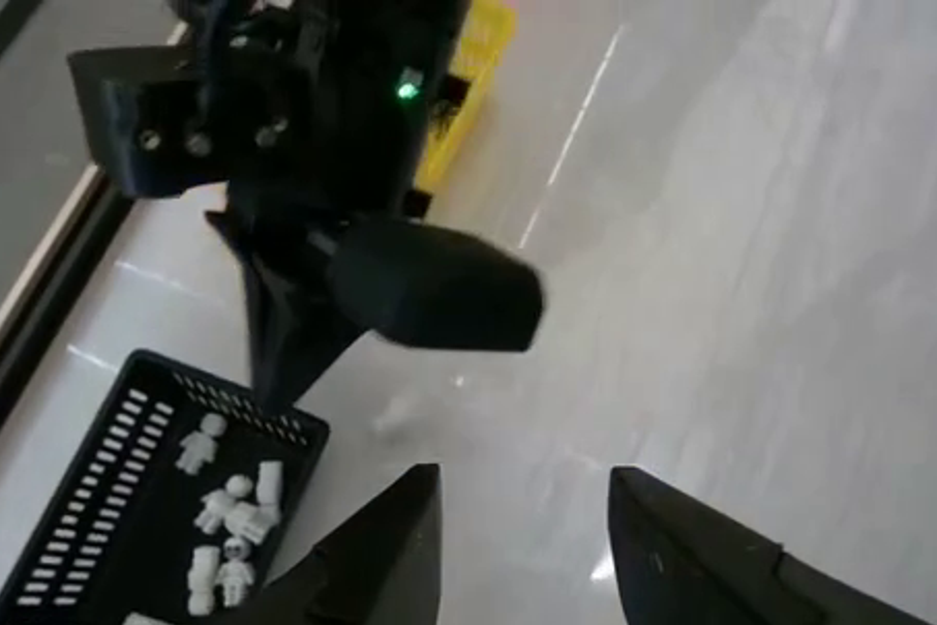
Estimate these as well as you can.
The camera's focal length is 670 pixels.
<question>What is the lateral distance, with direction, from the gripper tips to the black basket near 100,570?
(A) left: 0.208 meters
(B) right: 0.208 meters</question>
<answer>(A)</answer>
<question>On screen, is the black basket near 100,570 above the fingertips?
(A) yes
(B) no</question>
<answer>(B)</answer>
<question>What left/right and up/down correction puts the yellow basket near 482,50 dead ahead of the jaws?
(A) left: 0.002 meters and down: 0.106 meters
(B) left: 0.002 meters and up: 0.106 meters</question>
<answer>(B)</answer>
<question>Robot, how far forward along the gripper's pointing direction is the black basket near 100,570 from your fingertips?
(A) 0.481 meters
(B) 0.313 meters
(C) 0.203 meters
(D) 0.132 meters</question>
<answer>(C)</answer>
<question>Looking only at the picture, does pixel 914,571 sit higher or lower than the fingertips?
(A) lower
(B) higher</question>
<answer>(A)</answer>
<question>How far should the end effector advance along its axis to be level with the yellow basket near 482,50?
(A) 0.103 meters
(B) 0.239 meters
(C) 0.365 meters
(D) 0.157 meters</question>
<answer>(C)</answer>
